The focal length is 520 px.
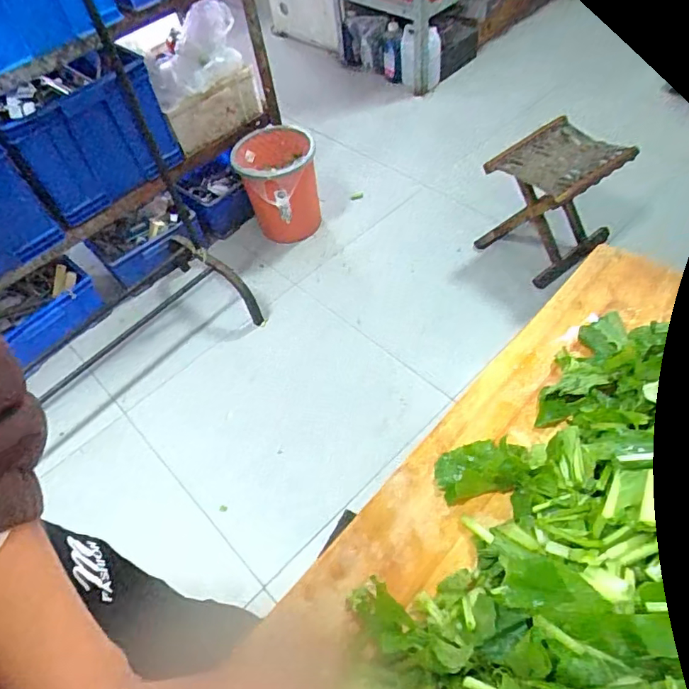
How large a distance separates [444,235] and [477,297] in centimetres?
31.0

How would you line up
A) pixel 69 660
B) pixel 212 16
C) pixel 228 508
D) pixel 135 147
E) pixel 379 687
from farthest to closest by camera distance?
1. pixel 212 16
2. pixel 135 147
3. pixel 228 508
4. pixel 379 687
5. pixel 69 660

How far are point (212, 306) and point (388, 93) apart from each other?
131.5 cm

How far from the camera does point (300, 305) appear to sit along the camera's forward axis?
4.999 feet

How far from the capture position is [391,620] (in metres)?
0.301

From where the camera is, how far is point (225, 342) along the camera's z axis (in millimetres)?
1452

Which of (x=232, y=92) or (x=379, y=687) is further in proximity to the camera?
(x=232, y=92)

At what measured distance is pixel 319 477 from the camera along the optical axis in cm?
118.0

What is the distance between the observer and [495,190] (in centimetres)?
146.0

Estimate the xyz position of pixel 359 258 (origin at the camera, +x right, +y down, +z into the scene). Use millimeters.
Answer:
(45, -264, 1589)

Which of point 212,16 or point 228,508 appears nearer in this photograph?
point 228,508

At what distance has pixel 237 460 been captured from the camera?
48.70 inches

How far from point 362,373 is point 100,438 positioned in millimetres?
667

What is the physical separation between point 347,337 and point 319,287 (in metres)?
0.205

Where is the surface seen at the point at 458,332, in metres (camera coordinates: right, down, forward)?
(0.296, -0.032, 1.348)

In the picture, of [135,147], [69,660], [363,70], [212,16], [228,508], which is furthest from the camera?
[363,70]

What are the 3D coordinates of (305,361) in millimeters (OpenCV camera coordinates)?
(-104, 47, 1401)

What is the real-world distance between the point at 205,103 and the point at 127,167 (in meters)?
0.285

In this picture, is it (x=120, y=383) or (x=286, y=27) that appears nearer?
(x=120, y=383)

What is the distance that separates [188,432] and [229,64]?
96.6 cm

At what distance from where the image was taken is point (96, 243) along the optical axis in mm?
1516

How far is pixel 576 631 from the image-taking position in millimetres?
264

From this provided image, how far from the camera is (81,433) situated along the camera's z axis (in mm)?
1268
